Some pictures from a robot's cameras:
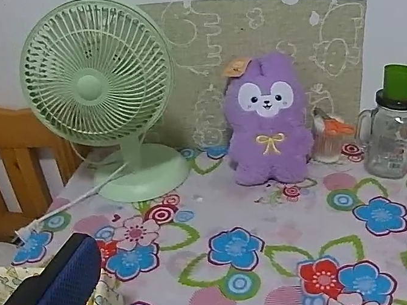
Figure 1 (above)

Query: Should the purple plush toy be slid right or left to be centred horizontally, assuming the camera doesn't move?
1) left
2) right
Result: 1
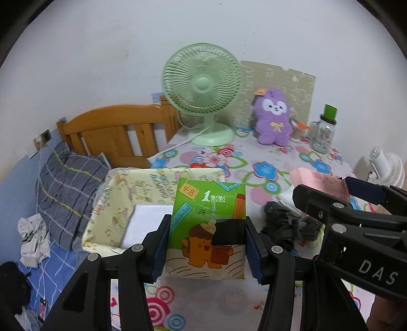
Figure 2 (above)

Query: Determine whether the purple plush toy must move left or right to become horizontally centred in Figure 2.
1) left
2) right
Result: 1
